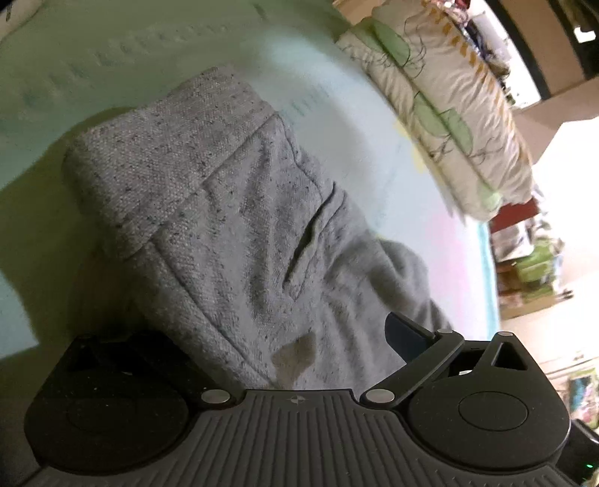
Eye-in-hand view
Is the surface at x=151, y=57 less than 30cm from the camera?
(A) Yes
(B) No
A
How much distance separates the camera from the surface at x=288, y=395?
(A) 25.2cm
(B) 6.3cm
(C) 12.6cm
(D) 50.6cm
B
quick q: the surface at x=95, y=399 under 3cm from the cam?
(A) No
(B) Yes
A
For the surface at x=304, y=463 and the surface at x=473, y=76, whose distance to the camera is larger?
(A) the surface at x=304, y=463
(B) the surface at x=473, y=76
B
